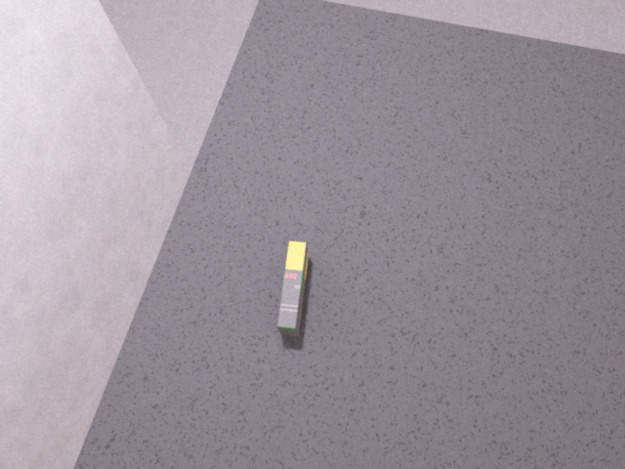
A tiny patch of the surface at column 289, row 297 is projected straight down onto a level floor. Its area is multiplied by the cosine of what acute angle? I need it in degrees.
0

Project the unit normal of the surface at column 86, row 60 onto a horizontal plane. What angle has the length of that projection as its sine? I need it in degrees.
90

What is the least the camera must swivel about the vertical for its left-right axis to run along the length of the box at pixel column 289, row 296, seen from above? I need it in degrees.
83

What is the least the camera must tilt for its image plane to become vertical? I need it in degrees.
69

